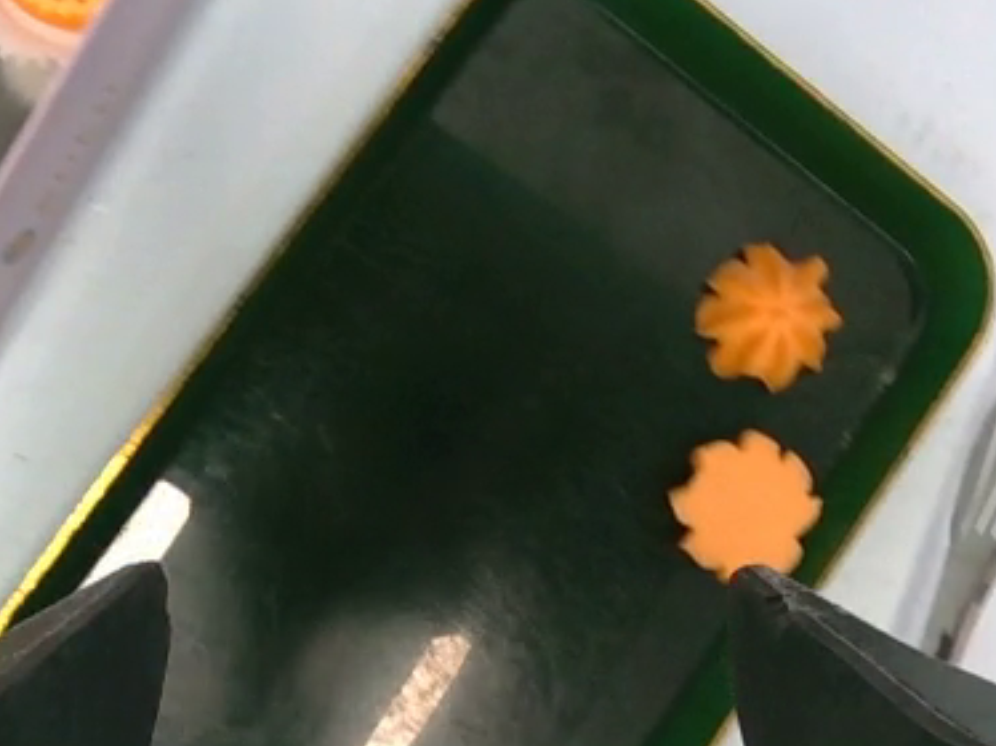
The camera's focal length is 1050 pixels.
Prompt: How far laterally do the gripper fingers have to travel to be aligned with the flower-shaped orange cookie at (768, 315) (cm)?
Response: 9 to the right

Prompt: If the gripper moves 7 centimetres in the direction it points, is it still short of the flower-shaped orange cookie at (768, 315), or not? Write 1 for yes and 0 for no.
Response: 1

Prompt: How far does the TCP still need to travel forward to reach the level of the glossy dark green tray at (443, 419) (cm)? Digits only.
Response: 12

